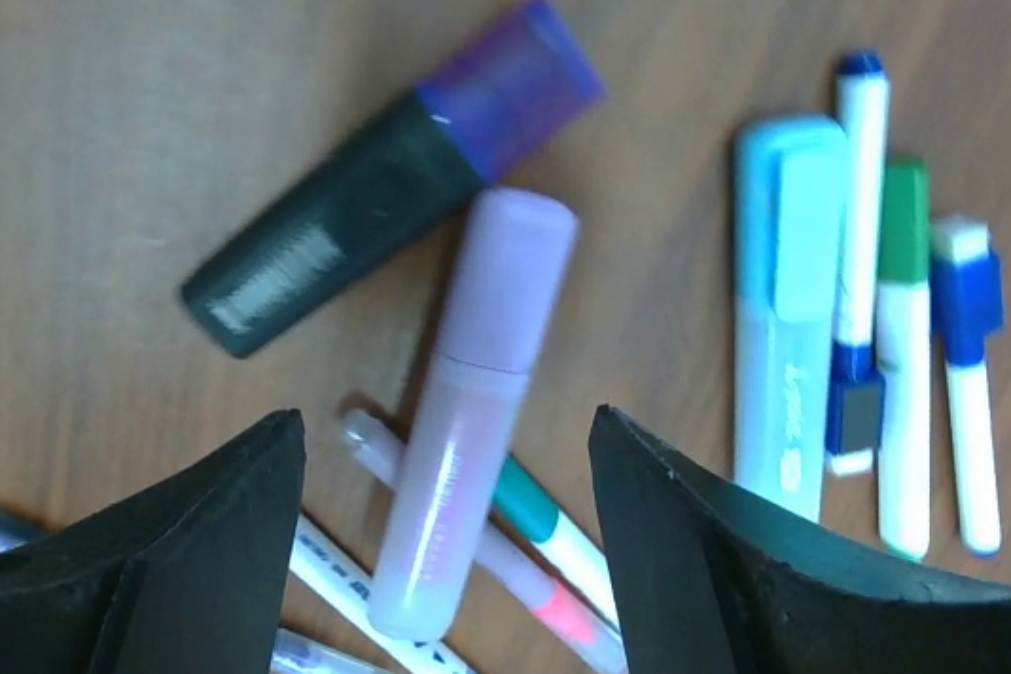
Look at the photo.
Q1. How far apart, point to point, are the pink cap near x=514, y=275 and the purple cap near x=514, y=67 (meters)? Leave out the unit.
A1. 0.044

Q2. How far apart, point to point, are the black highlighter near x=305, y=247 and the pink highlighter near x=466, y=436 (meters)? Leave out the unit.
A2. 0.058

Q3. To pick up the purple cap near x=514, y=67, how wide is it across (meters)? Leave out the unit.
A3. 0.032

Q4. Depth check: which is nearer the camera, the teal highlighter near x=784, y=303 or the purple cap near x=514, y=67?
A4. purple cap

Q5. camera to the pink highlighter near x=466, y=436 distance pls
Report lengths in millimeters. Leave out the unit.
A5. 178

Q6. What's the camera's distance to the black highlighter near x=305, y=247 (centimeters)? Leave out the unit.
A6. 16.5

